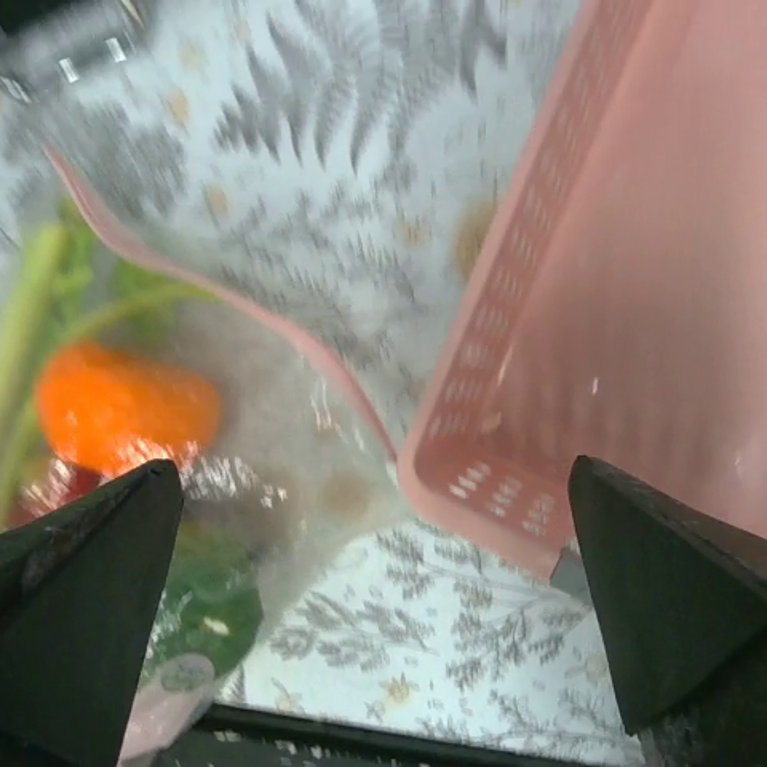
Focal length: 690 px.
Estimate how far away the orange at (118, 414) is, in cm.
31.1
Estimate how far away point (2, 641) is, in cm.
8.1
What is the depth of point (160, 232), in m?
0.38
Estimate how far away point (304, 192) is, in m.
0.35
